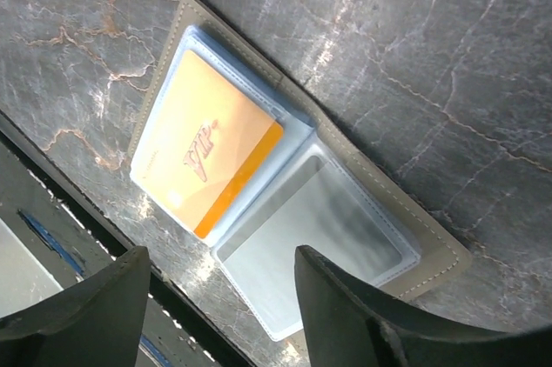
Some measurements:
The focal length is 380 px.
What left-right shift would put the TCP in line with the orange-gold credit card?
=> 0.6 cm to the left
How far ahead, along the approach direction, is the orange-gold credit card from the gripper fingers?
=> ~5.3 cm
The gripper needs to line up with the taupe card holder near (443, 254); what side-to-side move does that take?
=> 8.7 cm to the right
